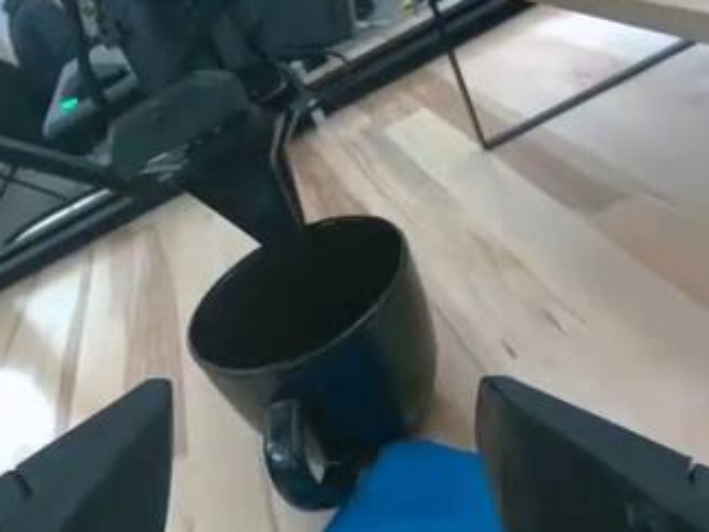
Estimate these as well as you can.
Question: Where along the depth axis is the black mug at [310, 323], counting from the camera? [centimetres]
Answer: 38.5 centimetres

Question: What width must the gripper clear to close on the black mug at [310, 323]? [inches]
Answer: 3.7 inches

